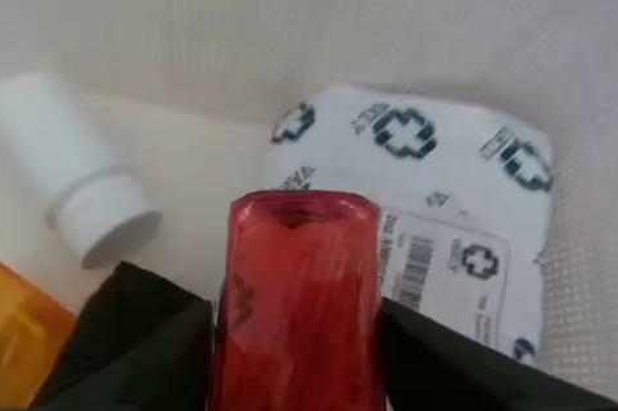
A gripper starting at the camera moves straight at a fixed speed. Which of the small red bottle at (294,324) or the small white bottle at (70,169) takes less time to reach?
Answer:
the small red bottle
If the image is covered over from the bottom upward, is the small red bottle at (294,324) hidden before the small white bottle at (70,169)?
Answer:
yes
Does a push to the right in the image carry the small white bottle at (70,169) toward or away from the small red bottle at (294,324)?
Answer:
toward
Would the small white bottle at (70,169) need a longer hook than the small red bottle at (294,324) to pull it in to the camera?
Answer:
yes
